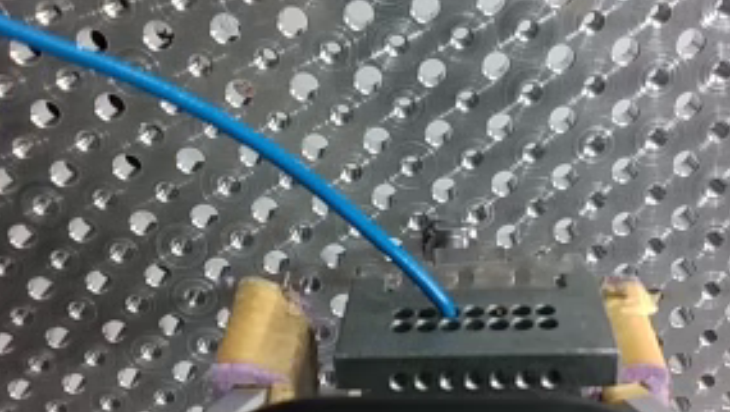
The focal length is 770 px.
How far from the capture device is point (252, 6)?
0.247 meters

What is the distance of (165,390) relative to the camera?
311mm

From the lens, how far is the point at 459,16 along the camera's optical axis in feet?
0.811

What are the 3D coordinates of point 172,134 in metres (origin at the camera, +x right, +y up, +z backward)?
(-0.065, 0.024, -0.268)

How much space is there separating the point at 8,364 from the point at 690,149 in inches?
10.43

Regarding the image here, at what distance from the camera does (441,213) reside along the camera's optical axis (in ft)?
0.911

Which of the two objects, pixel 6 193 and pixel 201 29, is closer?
pixel 201 29

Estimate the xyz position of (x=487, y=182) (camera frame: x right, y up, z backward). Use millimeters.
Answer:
(44, 8, -272)

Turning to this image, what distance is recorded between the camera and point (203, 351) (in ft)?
0.996

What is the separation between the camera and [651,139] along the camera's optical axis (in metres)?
0.263

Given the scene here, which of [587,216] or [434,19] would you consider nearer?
[434,19]

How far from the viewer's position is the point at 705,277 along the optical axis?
28.6 centimetres

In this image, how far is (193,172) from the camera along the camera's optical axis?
274mm

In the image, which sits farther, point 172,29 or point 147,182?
point 147,182

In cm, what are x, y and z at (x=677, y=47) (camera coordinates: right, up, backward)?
(10.4, 5.3, -24.9)

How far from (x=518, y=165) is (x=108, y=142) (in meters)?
0.140

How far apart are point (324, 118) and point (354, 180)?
0.082 ft

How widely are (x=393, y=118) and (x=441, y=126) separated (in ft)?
0.056

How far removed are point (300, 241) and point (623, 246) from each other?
0.393 feet

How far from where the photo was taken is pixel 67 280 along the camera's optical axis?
291mm

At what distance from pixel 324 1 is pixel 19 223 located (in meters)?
0.134
